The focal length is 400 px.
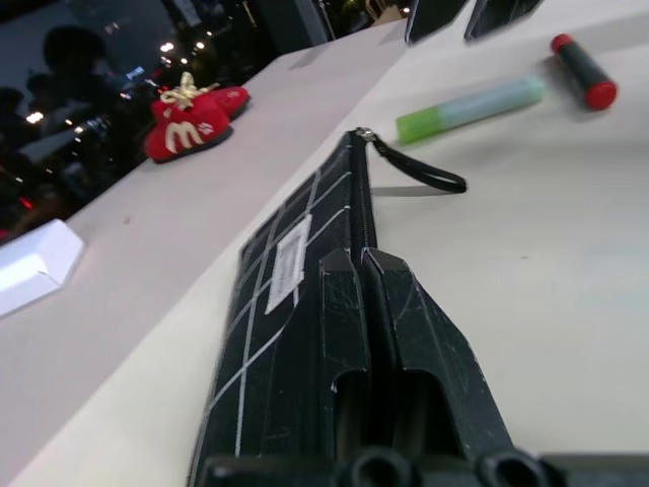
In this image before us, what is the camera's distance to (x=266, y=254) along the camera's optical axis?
21.8cm

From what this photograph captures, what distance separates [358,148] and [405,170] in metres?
0.046

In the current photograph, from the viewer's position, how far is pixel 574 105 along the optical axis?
0.270 meters

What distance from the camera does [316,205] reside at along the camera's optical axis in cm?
20.5

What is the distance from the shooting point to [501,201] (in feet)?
0.744

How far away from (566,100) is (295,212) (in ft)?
0.687

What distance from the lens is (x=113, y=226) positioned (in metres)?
0.478

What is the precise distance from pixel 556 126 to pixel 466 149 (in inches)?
2.22

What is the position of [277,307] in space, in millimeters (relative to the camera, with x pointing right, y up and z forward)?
(-19, -28, 164)

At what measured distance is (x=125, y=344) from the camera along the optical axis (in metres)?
0.273

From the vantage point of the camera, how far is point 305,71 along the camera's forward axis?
26.74 inches

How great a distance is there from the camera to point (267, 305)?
174 millimetres

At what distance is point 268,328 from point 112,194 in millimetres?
532

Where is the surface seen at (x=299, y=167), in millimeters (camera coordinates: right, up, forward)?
(-23, 67, 378)

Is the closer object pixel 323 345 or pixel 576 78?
pixel 323 345

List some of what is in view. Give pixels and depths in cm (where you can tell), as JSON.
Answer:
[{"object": "pouch", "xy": [295, 295]}, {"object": "highlighter", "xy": [470, 107], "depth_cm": 30.5}]

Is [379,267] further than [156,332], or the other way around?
[156,332]
